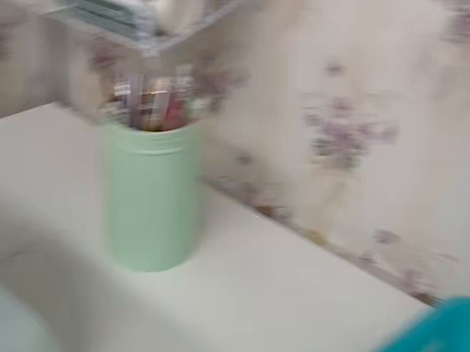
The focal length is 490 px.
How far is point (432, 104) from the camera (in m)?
0.522
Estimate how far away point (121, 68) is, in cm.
78.4
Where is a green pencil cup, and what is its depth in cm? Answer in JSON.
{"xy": [150, 159], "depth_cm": 45.9}
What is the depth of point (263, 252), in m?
0.575
